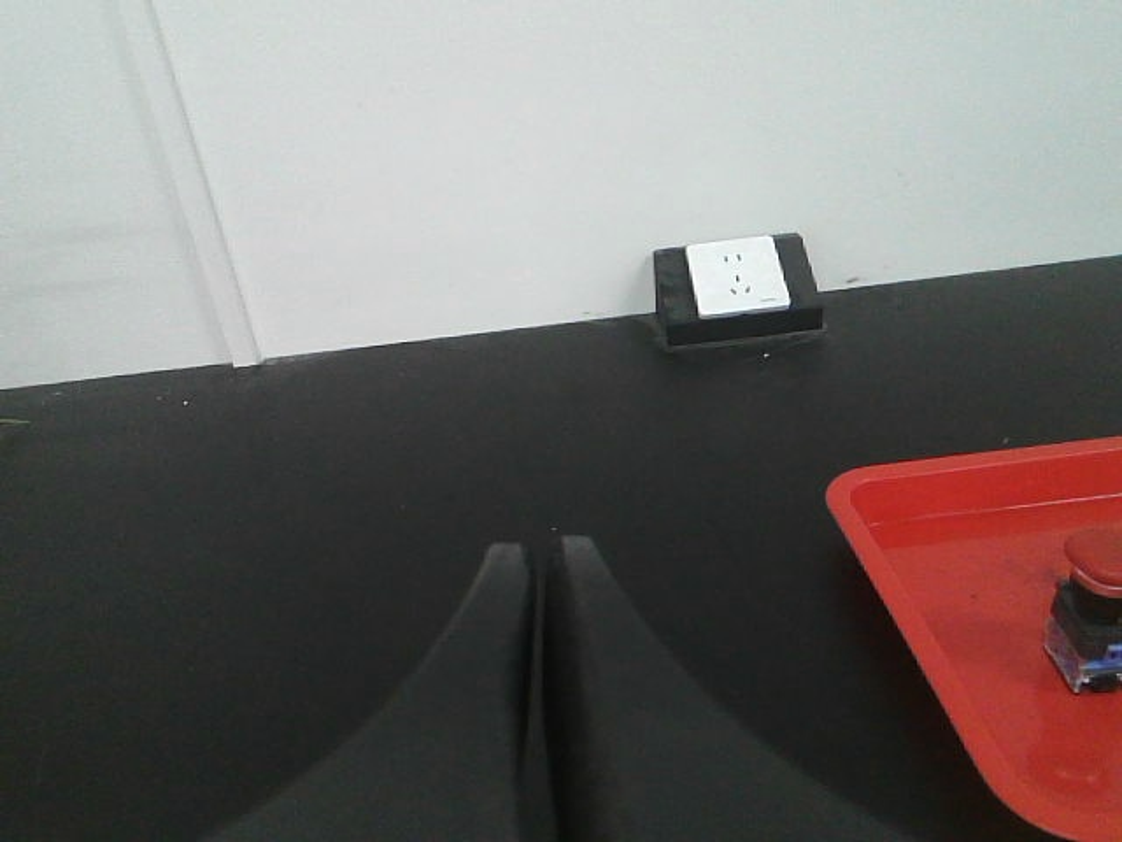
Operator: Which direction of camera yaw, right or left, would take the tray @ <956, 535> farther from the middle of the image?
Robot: left
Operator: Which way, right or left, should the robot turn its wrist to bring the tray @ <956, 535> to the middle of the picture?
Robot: right
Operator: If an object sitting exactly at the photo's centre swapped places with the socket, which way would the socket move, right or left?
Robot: left
